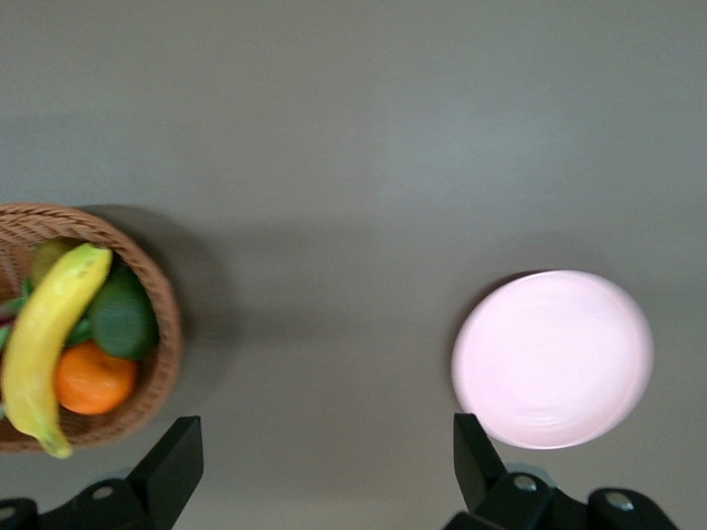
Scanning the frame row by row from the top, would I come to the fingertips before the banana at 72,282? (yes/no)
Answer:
No
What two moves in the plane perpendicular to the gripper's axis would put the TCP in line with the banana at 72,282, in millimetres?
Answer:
Left: 239 millimetres; up: 21 millimetres
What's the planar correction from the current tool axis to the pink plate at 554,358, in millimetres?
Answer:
Right: 228 millimetres; down: 73 millimetres
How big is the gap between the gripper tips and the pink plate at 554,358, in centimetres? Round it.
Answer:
37 centimetres
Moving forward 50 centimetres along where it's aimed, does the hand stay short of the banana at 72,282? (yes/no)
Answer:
No
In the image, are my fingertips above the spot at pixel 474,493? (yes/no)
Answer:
Yes
